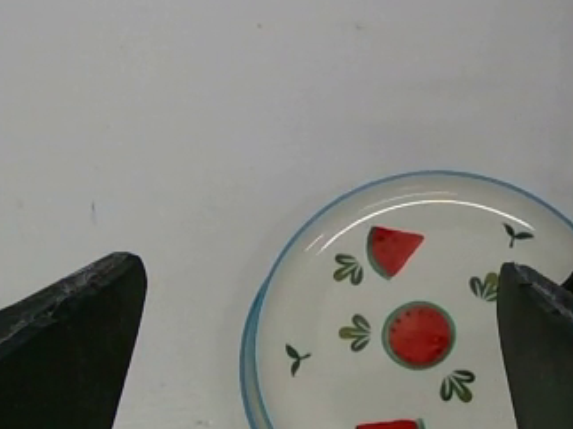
> Now find how far the surface at (128, 421) is from the surface at (566, 48).
About 0.457 m.
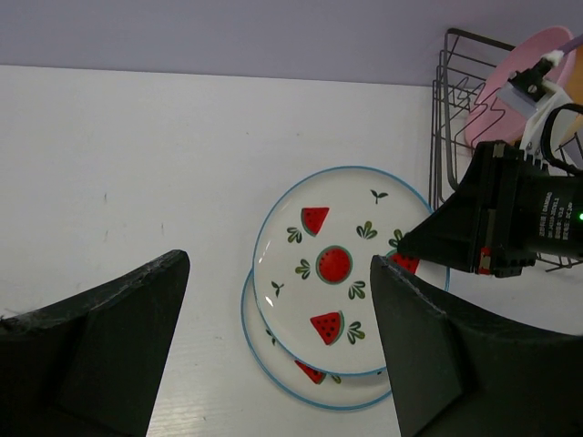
> Now find how far the surface at (31, 267) is from the surface at (281, 14).
About 0.490 m.
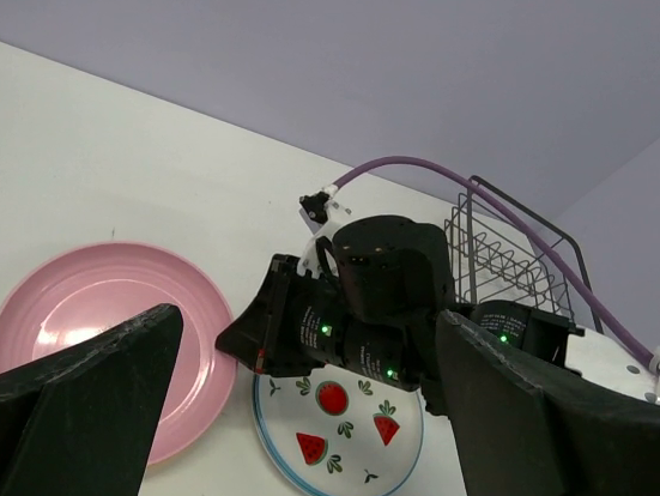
> Now find how far the surface at (232, 145) is from the surface at (231, 243).
About 0.188 m.
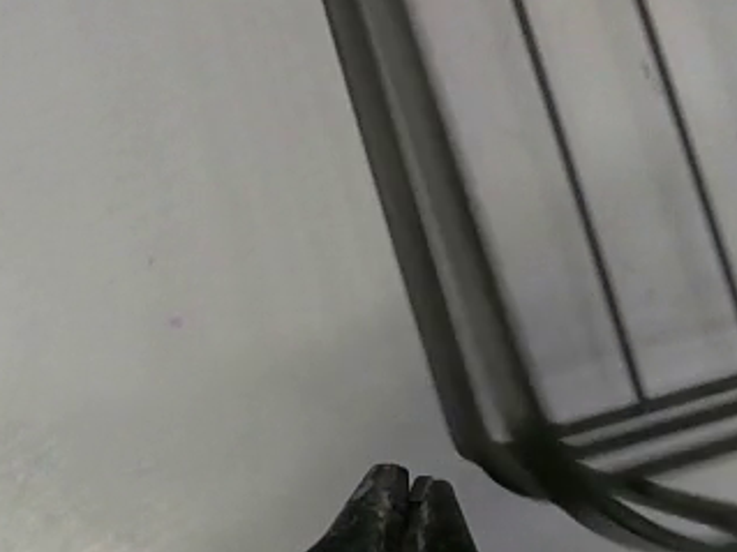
> Now find how far the surface at (433, 442) is from the surface at (8, 257).
About 0.101 m.
